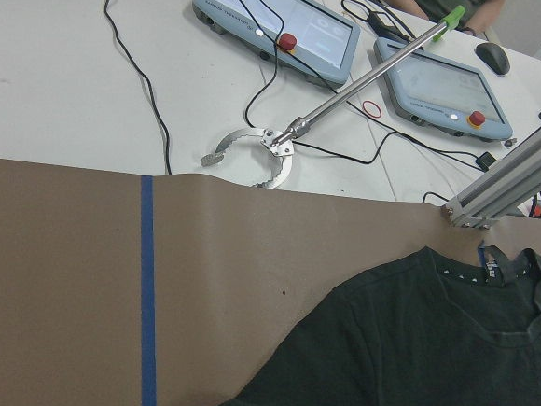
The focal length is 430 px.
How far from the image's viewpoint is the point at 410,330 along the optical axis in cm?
42.1

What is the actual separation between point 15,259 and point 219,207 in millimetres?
172

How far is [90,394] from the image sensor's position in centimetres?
29.2

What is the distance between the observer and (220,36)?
0.752 metres

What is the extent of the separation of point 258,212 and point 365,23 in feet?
2.428

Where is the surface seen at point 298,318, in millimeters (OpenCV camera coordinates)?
(25, 104, 387)

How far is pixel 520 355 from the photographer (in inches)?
18.02

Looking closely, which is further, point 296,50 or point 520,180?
point 296,50

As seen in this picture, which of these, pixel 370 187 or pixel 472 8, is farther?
pixel 472 8

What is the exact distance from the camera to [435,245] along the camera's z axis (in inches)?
19.93

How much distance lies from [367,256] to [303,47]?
1.530 ft

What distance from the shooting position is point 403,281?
45.0 centimetres

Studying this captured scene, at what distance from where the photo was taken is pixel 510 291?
0.511 m

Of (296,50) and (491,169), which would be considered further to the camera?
(296,50)

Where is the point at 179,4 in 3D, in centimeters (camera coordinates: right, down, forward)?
(-15.8, -34.5, 76.0)

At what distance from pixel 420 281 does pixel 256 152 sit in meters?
0.292

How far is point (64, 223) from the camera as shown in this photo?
0.350 meters
